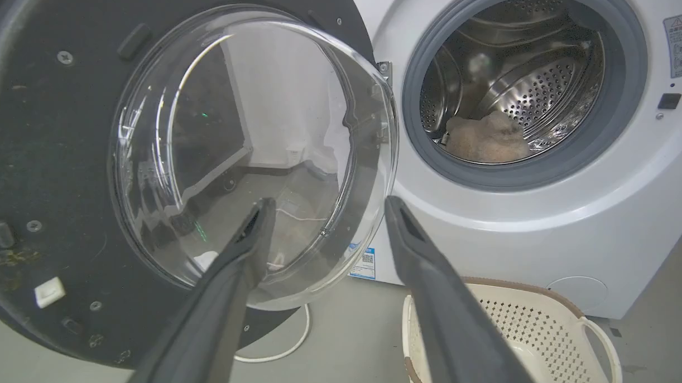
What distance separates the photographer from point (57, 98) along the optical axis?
0.15 meters

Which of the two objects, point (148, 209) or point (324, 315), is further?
point (324, 315)

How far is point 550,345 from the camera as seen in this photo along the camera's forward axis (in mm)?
512

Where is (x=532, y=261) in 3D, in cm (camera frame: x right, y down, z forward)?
(38.4, 14.1, 54.7)

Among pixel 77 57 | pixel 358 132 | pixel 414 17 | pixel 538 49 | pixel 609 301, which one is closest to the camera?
pixel 77 57

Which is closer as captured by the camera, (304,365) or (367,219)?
(367,219)

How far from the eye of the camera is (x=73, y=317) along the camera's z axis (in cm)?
18.6

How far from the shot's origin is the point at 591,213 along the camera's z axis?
0.47 meters

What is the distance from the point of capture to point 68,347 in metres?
0.19

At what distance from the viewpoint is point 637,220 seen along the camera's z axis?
0.44m

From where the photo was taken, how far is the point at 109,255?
0.20 m

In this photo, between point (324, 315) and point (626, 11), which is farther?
point (324, 315)

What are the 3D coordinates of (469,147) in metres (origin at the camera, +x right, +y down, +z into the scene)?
(0.322, -0.111, 0.688)

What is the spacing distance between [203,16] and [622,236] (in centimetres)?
69.1

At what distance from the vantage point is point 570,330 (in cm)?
46.8

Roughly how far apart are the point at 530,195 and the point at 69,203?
0.62m

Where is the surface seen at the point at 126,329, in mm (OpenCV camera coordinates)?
(-180, 116, 218)

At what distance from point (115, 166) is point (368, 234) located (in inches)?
10.61

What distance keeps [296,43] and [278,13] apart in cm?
3.4

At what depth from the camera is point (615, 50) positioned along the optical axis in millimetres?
364

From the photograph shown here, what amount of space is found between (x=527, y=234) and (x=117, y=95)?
0.63 metres

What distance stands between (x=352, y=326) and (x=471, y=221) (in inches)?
14.25

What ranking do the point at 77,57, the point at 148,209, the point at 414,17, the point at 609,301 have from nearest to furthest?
the point at 77,57
the point at 148,209
the point at 414,17
the point at 609,301
